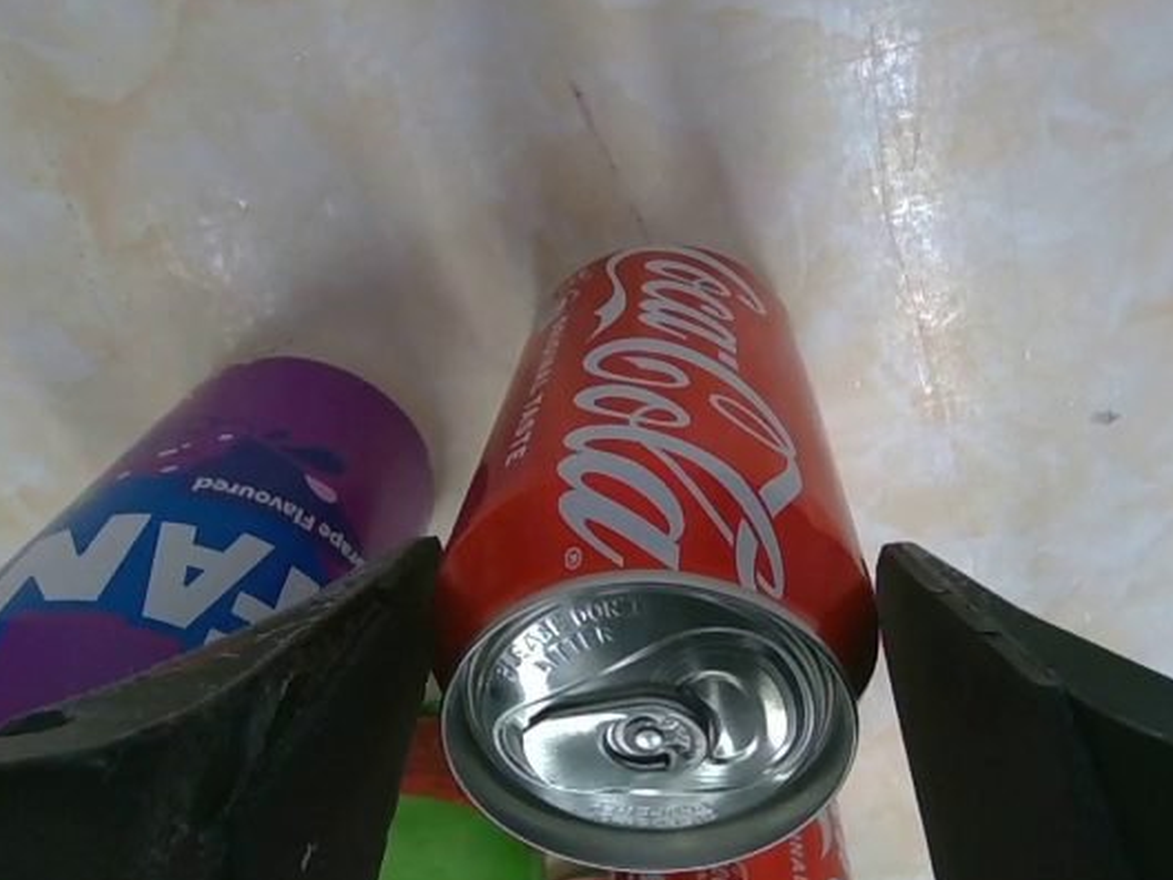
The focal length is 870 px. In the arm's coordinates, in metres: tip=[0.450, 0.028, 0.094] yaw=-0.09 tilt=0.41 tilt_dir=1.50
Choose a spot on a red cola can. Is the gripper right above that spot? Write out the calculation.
Red cola can: at (650, 484)
Going straight down, the gripper lands at: (661, 542)
Gap right in the picture ≈ 0.000 m
Gap up in the picture ≈ 0.027 m
Picture right, in the arm's axes = (cos(yaw), sin(yaw)) = (cos(-0.09), sin(-0.09)) = (0.996, -0.090)
Picture up, in the arm's axes = (-sin(yaw), cos(yaw)) = (0.090, 0.996)
Move = gap right * picture right + gap up * picture up = 0.000 * (0.996, -0.090) + 0.027 * (0.090, 0.996) = (0.002, 0.027) m
Goal = tip + move = (0.450, 0.028) + (0.002, 0.027) = (0.452, 0.055) m
Length of the move = sqrt(0.002^2 + 0.027^2) = 0.027 m
Lined up (within 0.02 m)? 0.027 >= 0.02, so no
